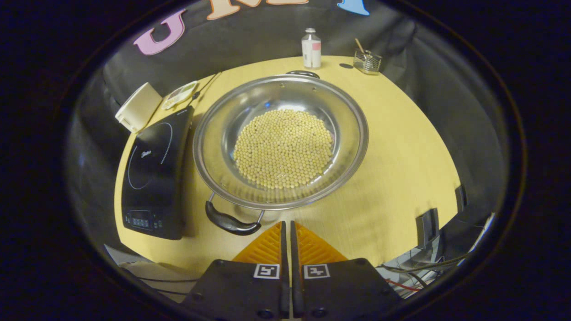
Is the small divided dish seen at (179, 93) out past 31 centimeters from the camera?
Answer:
yes
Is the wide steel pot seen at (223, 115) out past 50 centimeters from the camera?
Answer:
no
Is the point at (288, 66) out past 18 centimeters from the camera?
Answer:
yes
